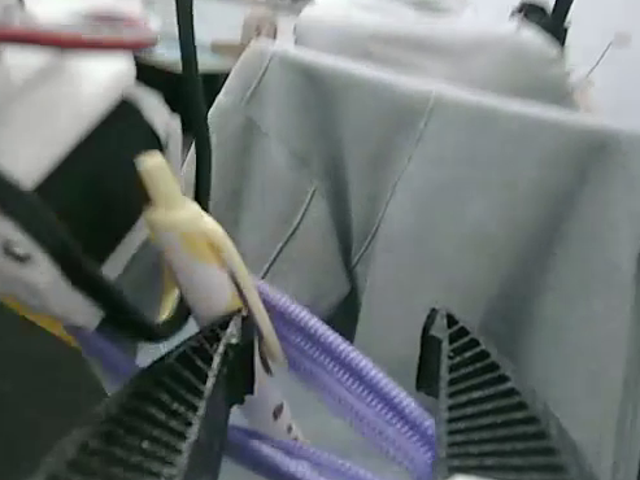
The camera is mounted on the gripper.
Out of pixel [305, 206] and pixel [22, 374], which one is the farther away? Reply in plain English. Pixel [305, 206] is further away.
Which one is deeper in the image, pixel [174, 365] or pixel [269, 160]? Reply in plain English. My answer is pixel [269, 160].
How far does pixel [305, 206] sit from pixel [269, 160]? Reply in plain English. It's about 5.9 centimetres.
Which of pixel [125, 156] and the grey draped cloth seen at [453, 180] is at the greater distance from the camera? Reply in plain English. The grey draped cloth seen at [453, 180], it's more distant.
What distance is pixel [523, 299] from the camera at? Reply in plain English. 58.4 centimetres or so.
